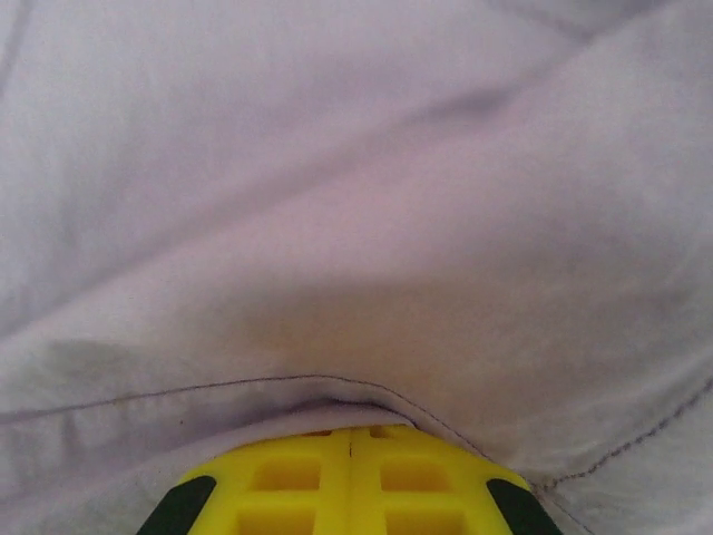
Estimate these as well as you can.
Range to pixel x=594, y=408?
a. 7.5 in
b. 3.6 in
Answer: b. 3.6 in
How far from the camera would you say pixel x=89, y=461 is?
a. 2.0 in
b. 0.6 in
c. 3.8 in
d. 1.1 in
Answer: c. 3.8 in
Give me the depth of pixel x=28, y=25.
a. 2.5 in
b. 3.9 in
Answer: b. 3.9 in
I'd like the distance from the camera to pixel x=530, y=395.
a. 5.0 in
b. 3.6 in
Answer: b. 3.6 in
